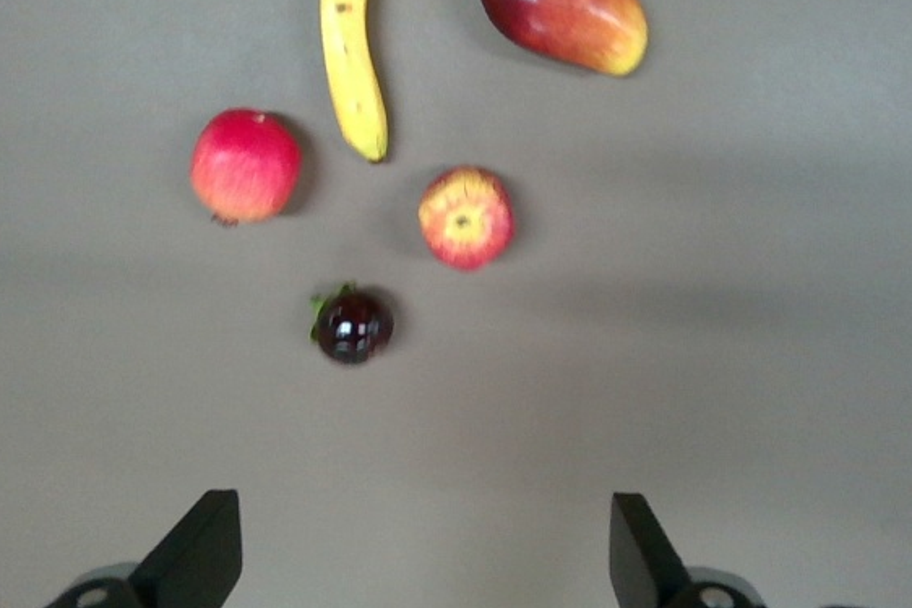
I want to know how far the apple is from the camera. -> 432 mm.
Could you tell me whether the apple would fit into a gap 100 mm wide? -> Yes.
